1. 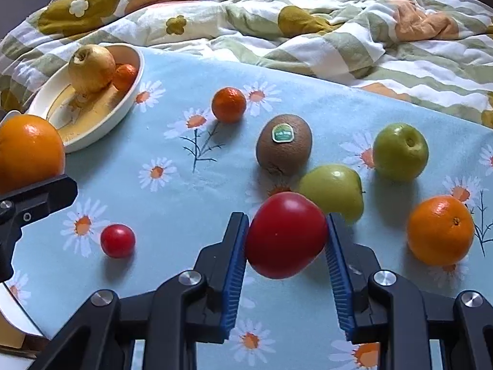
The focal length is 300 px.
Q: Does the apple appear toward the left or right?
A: Right.
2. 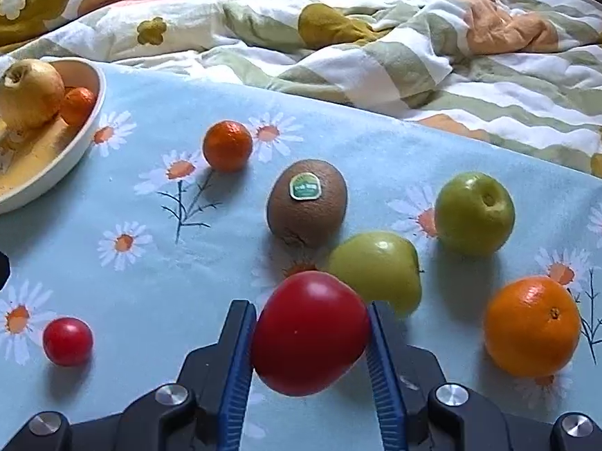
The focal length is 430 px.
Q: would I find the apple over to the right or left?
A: Right.
